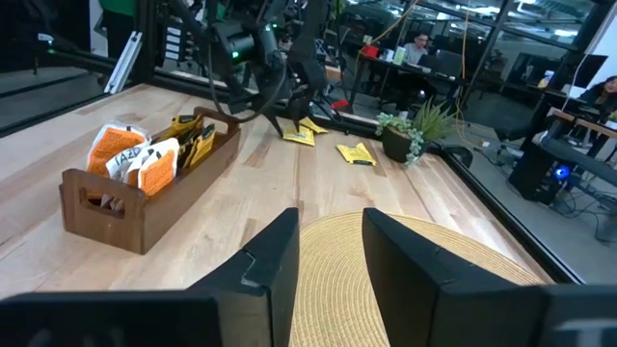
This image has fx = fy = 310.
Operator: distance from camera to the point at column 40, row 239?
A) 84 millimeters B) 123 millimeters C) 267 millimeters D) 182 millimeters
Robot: C
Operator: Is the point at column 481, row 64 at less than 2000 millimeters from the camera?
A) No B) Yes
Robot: A
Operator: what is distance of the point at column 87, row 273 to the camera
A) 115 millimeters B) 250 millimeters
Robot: B
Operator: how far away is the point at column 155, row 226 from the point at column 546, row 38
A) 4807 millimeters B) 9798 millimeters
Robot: A
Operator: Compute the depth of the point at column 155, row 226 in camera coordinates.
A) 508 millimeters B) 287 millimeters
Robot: B
